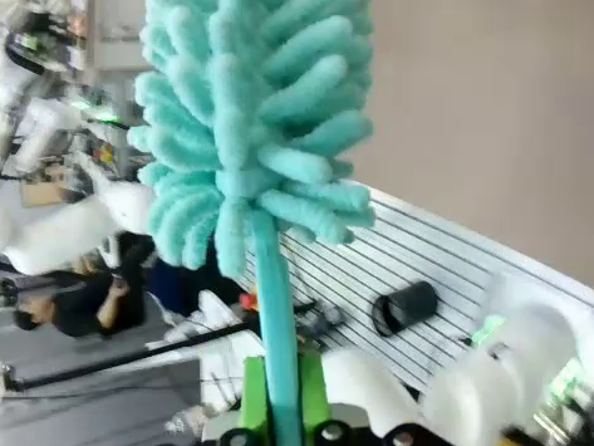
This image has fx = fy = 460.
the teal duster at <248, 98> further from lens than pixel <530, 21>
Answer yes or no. no
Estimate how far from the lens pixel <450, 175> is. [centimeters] 57.5 centimeters
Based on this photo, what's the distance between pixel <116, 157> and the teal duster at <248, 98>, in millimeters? 2272 millimeters
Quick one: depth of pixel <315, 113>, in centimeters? 12.4 centimeters
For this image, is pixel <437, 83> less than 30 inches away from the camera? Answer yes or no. yes
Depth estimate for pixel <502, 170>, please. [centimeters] 49.3 centimeters
